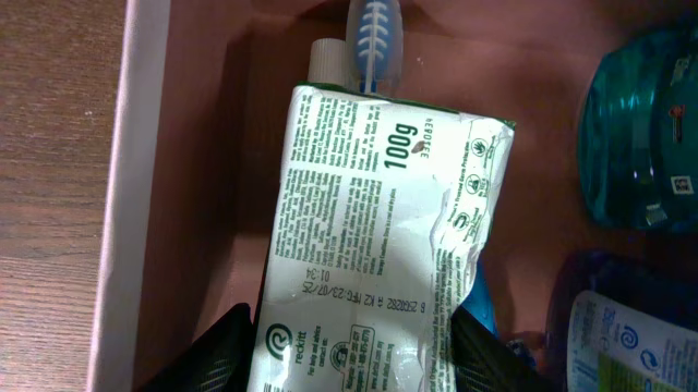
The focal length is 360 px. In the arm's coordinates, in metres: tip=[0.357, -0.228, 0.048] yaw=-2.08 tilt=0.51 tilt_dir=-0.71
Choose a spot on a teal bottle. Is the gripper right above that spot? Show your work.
Teal bottle: pixel (638, 121)
Spot straight below the gripper: (347, 322)
Offset right in the image: about 0.112 m
Offset up in the image: about 0.065 m
Image right, in the arm's axes = (cos(yaw), sin(yaw)) = (cos(-2.08), sin(-2.08)) = (-0.487, -0.873)
Image up, in the arm's axes = (-sin(yaw), cos(yaw)) = (0.873, -0.487)
Move = offset right * image right + offset up * image up = 0.112 * (-0.487, -0.873) + 0.065 * (0.873, -0.487) = (0.002, -0.129) m
Goal = tip + move = (0.357, -0.228) + (0.002, -0.129) = (0.359, -0.357) m
Length of the move = sqrt(0.002^2 + (-0.129)^2) = 0.129 m
Lined up (within 0.02 m)? 0.129 >= 0.02, so no
